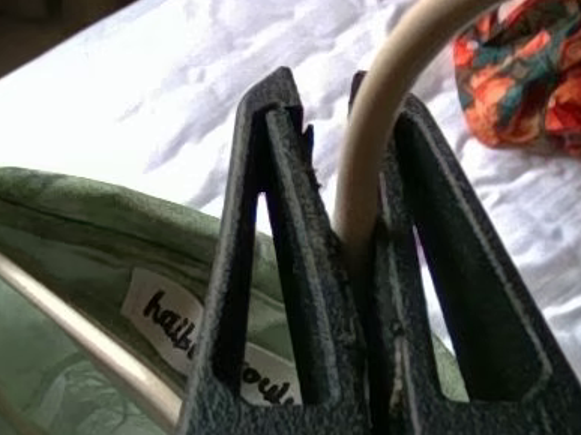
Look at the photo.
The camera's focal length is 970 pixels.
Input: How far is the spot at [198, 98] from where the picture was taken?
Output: 39.9 inches
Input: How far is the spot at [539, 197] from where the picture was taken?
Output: 37.6 inches
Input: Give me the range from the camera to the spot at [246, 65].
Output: 40.9 inches
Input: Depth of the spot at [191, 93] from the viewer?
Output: 40.0 inches
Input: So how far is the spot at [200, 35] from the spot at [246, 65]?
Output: 2.7 inches
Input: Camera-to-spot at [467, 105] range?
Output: 39.5 inches
